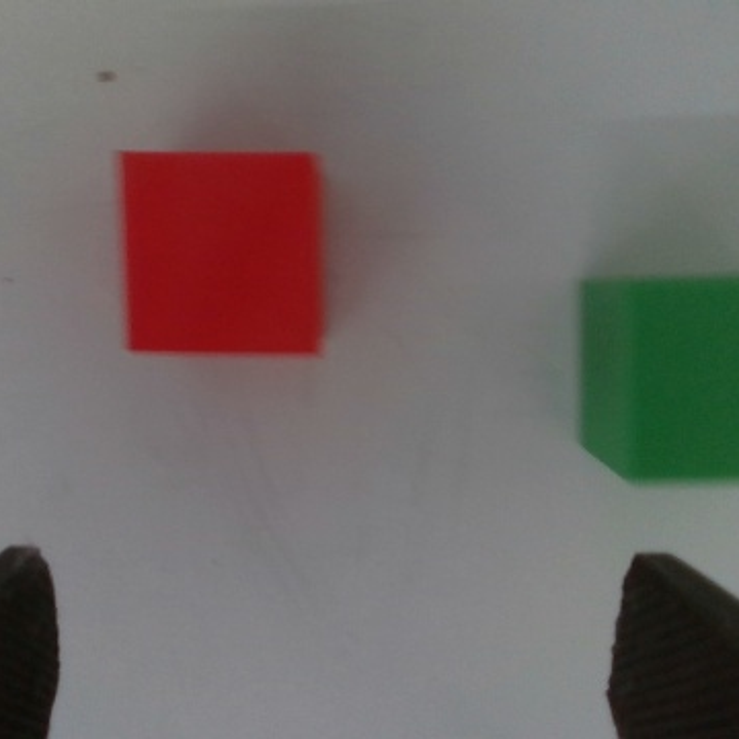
How far does the camera sit from the green cube at pixel (707, 374) (m)? Just the number. Answer: 0.23
Figure out whether the red cube at pixel (222, 251) lies left or right of the hand. Answer: left
How far do I need to slide sideways to line up with the green cube at pixel (707, 374) (m)? Answer: 0.10 to the right
By how much should the gripper move forward to bring its tips level with the red cube at pixel (222, 251) (m)? Just the number. Answer: 0.12
